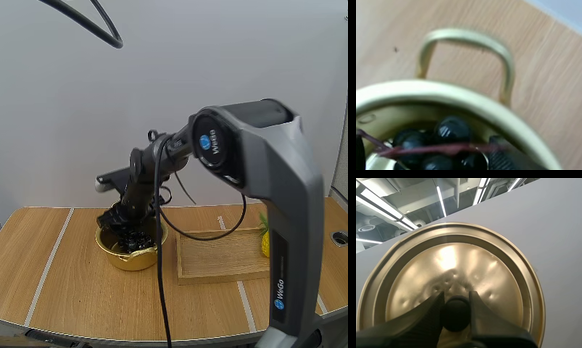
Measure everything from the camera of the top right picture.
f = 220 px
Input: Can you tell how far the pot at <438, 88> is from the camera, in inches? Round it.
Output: Maybe 5 in.
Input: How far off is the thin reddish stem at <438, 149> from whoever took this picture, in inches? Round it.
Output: The depth is 4 in.
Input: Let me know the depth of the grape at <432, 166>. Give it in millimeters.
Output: Close to 106 mm.
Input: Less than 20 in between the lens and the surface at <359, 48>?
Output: yep
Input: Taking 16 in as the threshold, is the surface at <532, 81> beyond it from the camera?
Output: nope
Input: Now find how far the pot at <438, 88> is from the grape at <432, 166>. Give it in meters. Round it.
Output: roughly 0.04 m
